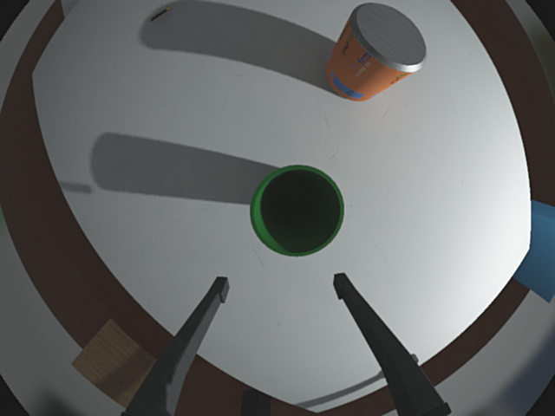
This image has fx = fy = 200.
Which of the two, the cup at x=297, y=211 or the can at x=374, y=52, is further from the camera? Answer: cup
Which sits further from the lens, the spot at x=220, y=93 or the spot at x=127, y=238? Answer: spot at x=127, y=238
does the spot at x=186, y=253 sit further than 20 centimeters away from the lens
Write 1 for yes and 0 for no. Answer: 1
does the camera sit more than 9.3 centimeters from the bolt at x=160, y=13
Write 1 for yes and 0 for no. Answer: 1
